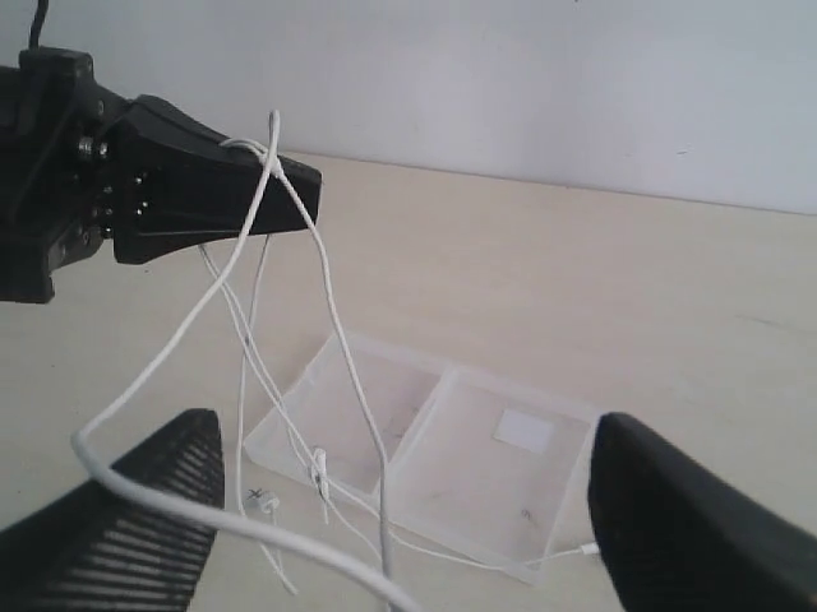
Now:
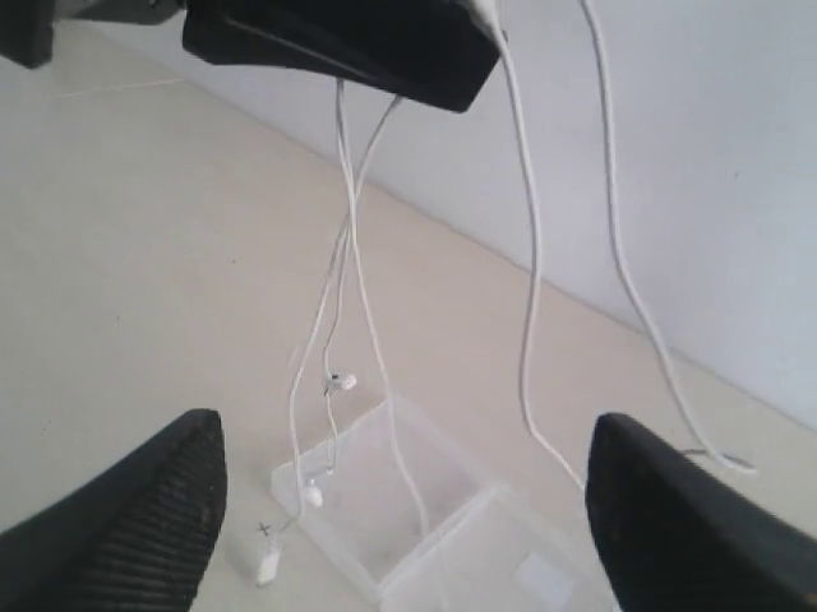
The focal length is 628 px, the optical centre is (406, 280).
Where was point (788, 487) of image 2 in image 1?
[717, 261]
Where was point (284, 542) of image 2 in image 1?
[275, 496]
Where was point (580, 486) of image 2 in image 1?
[530, 337]
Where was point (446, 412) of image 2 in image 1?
[390, 324]
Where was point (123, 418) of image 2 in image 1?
[87, 453]
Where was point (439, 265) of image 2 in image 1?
[344, 195]
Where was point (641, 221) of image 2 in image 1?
[505, 74]
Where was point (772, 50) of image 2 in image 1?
out of view
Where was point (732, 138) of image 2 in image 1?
out of view
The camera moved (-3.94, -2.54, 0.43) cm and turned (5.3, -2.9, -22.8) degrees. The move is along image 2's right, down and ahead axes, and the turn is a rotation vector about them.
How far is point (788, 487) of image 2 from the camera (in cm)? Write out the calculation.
Match in image 1: (717, 261)
Lens distortion: small
With the camera's turn undone = (717, 261) rotated by (-5.3, 2.9, 22.8) degrees = (731, 451)
Parallax in x = 731 - 788 = -57 px
Pixels from centre = 731 - 406 = 325 px
Depth = (focal length * move right - pixels from centre * move ahead) / parallax = (628 * (-3.94) - 325 * 0.43) / (-57) = (-2474.32 - 139.75) / (-57) = -2614.07 / (-57) = 45.9 cm
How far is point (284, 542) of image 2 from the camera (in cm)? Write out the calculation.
Match in image 1: (275, 496)
Lens distortion: small
With the camera's turn undone = (275, 496) rotated by (-5.3, 2.9, 22.8) degrees = (217, 495)
Parallax in x = 217 - 284 = -67 px
Pixels from centre = 217 - 406 = -189 px
Depth = (focal length * move right - pixels from centre * move ahead) / parallax = (628 * (-3.94) - (-189) * 0.43) / (-67) = (-2474.32 - (-81.27)) / (-67) = -2393.05 / (-67) = 35.7 cm
